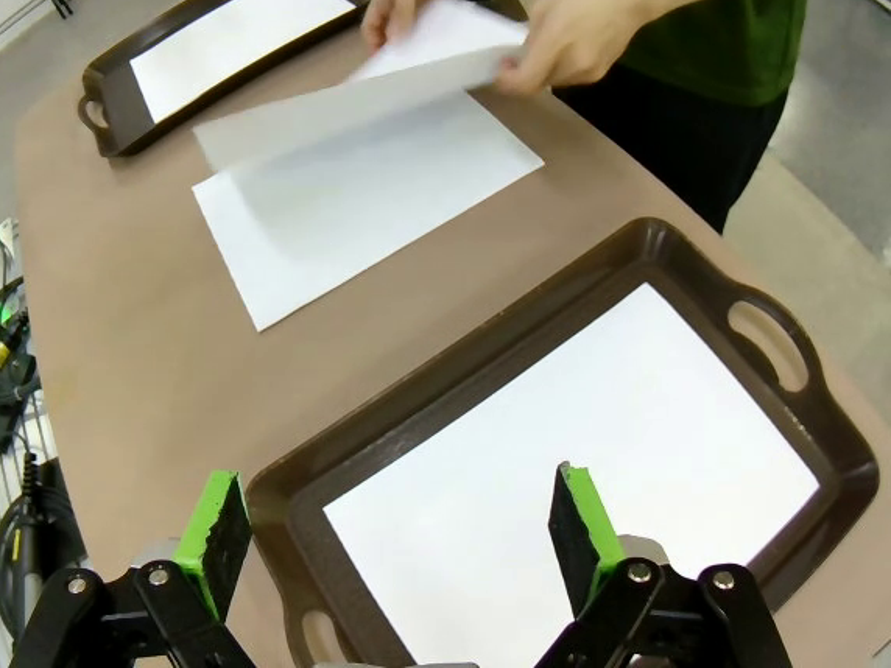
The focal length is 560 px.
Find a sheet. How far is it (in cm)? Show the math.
Position in the image: (304, 220)
Edges: (226, 260), (483, 110)
Span in the image = sqrt((483 - 226)^2 + (260 - 110)^2) = 298 px
Real span: about 29.0 cm
Distance = focal length * real span / span in the image = 560 * 29.0 / 298 = 54.5 cm
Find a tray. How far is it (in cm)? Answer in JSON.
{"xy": [290, 492], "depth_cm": 38.4}
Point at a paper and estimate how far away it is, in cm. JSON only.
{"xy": [633, 402], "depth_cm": 36.6}
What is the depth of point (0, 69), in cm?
315.7
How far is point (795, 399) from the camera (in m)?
0.330
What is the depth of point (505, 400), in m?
0.388
